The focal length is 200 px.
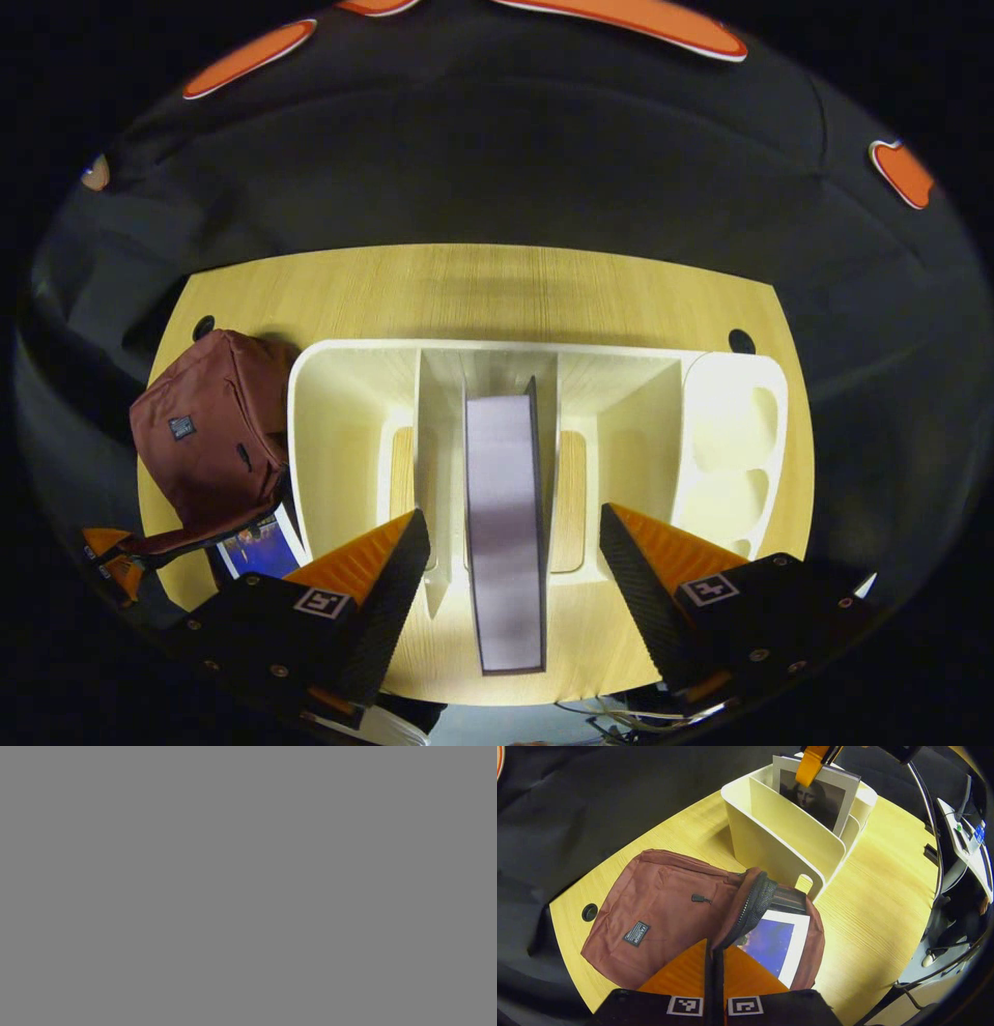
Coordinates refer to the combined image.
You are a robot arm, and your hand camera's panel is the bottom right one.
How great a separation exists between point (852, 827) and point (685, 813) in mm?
479

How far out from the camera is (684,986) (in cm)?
8.4

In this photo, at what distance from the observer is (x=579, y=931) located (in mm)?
350

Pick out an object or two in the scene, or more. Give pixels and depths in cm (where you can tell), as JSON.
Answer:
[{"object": "maroon schoolbag", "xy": [659, 911], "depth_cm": 32.2}, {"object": "blue-covered book", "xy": [773, 941]}, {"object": "cream bookshelf", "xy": [782, 830], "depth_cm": 40.4}]

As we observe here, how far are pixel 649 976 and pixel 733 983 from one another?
25.3 cm

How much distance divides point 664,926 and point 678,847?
267 millimetres

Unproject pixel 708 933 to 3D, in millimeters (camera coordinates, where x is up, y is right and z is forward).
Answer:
(-95, -61, 325)

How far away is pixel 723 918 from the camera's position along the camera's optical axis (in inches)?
13.25

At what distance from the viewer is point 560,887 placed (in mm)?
370

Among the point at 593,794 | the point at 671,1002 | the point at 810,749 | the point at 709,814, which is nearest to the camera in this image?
the point at 671,1002

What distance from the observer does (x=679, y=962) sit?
0.356 feet

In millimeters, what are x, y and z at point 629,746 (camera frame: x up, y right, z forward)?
(322, -221, 248)

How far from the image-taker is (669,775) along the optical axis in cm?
39.7

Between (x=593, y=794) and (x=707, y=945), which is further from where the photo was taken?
(x=593, y=794)

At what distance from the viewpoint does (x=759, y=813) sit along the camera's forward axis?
0.41 meters

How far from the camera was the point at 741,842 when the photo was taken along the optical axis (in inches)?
15.50

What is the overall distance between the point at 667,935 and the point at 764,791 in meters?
0.36

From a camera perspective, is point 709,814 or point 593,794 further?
point 709,814
